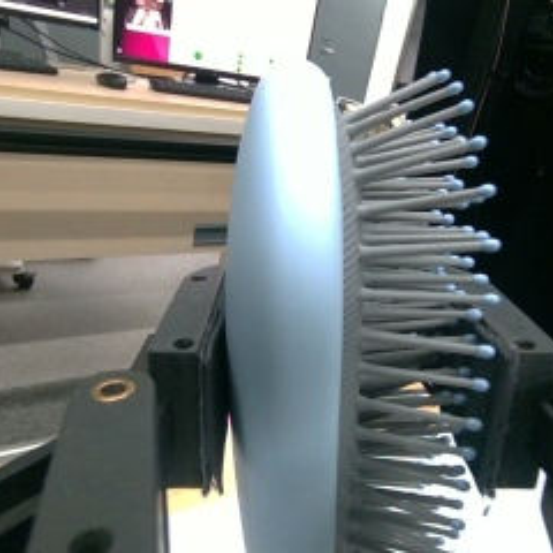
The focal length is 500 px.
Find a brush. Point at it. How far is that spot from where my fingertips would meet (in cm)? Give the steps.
Where the fingertips would meet: pixel (322, 309), depth ≈ 11.4 cm
Brush: pixel (379, 408), depth ≈ 8.1 cm
Forward = object depth − fingertip depth = 8.1 − 11.4 = -3.3 cm
Right of the fingertips ≈ 0.7 cm
Down from the fingertips ≈ 1.4 cm
Distance = √(forward² + right² + down²) = √((-3.3)² + 0.7² + 1.4²) = 3.7 cm
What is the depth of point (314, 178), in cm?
7.3
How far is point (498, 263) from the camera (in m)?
1.431
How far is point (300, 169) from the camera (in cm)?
7.4
